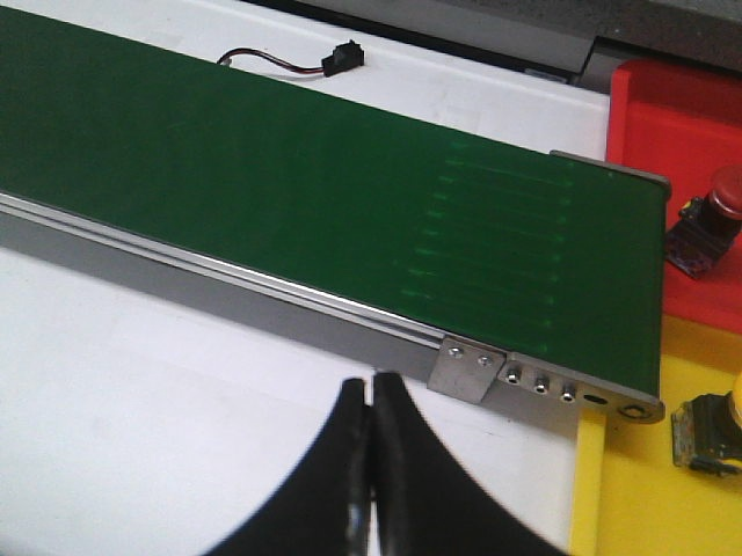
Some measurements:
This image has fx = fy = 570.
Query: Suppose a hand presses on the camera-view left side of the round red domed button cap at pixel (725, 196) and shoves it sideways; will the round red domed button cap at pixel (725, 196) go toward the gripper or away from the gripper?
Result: away from the gripper
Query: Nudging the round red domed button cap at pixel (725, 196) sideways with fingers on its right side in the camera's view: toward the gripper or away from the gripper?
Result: toward the gripper
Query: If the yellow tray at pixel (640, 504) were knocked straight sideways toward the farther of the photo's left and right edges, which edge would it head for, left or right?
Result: left
